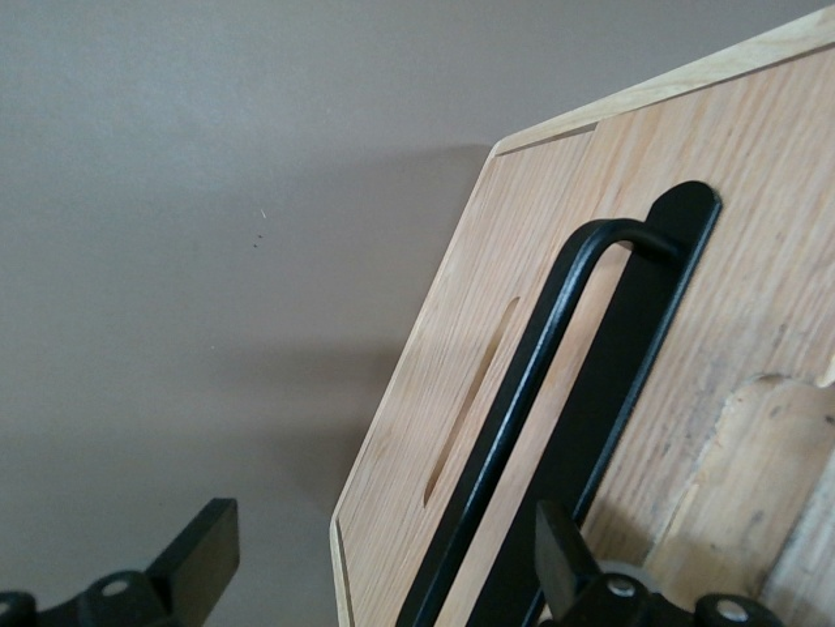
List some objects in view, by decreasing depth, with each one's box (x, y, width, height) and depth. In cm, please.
- black metal door handle: [397, 182, 324, 445]; 15.9 cm
- wooden cabinet: [331, 9, 504, 618]; 13.0 cm

